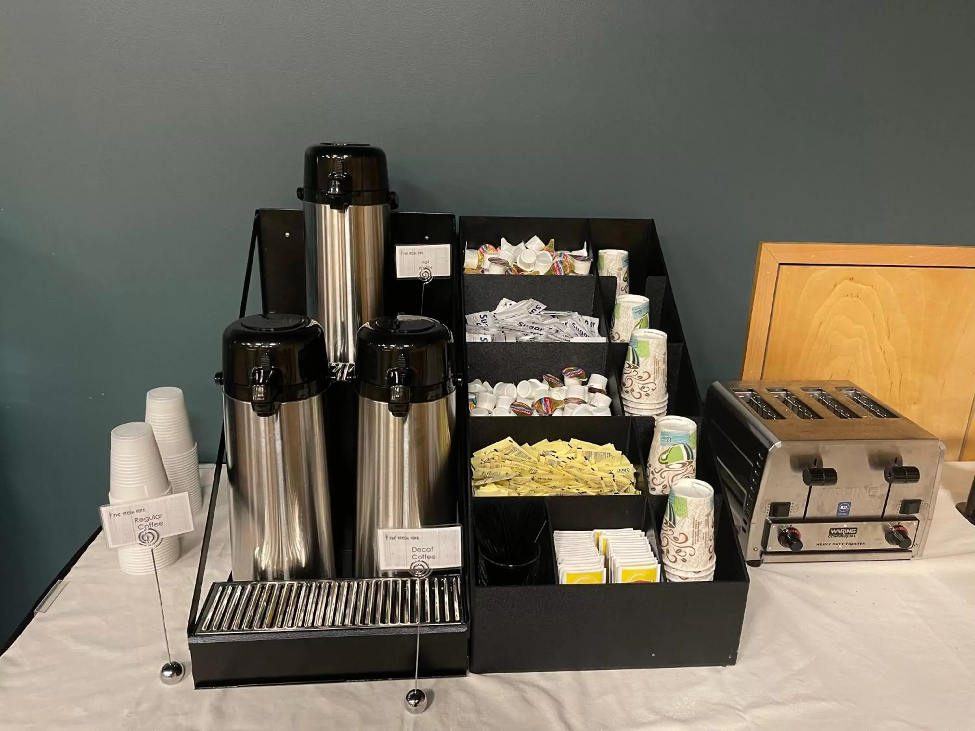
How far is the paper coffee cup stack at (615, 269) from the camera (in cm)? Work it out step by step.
Opposite edges: (616, 249), (617, 295)
Actual span ≈ 9.3 cm
Span in the image = √((617 - 616)² + (295 - 249)²) = 46 px
Focal length ≈ 710 px
Depth = focal length × actual span / span in the image = 710 × 9.3 / 46 = 143.5 cm
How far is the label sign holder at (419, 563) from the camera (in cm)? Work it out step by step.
Opposite edges: (410, 527), (419, 713)
Actual span ≈ 26.5 cm
Span in the image = √((419 - 410)² + (713 - 527)²) = 186 px
Depth = focal length × actual span / span in the image = 710 × 26.5 / 186 = 101.2 cm
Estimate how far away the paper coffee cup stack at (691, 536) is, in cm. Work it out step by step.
Opposite edges: (686, 478), (688, 581)
Actual span ≈ 15.1 cm
Span in the image = √((688 - 686)² + (581 - 478)²) = 103 px
Depth = focal length × actual span / span in the image = 710 × 15.1 / 103 = 104.1 cm
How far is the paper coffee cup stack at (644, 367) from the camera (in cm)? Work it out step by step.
Opposite edges: (644, 329), (644, 415)
Actual span ≈ 15.2 cm
Span in the image = 415 - 329 = 86 px
Depth = focal length × actual span / span in the image = 710 × 15.2 / 86 = 125.5 cm
